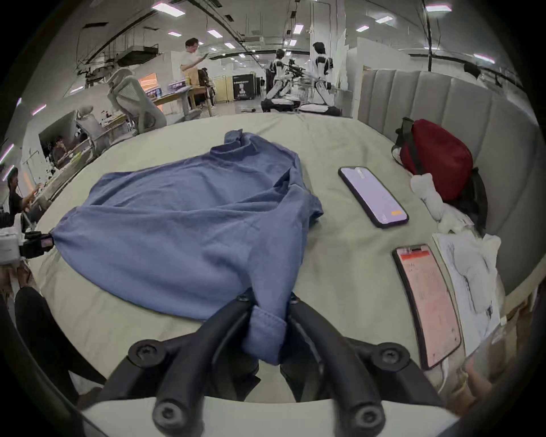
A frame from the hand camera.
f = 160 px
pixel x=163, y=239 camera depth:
175 mm
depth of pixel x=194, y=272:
147 mm
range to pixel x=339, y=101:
2507 mm
